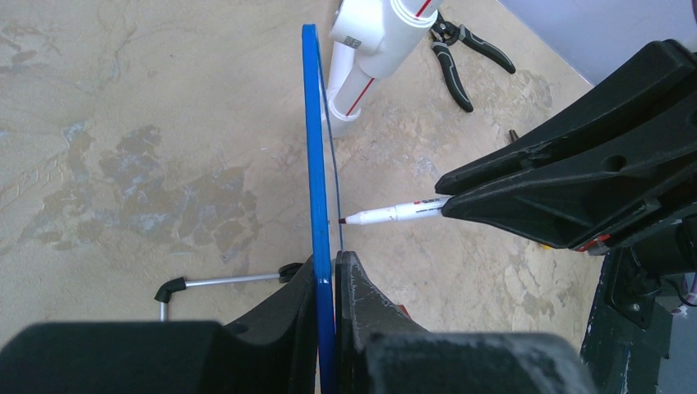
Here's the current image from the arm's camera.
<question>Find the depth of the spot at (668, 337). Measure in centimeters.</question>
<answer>46 cm</answer>
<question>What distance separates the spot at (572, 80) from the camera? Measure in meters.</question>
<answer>0.57 m</answer>
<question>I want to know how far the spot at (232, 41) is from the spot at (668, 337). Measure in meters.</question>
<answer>0.65 m</answer>
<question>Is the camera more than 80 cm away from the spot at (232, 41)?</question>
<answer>no</answer>
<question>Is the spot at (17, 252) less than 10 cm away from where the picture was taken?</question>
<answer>no</answer>
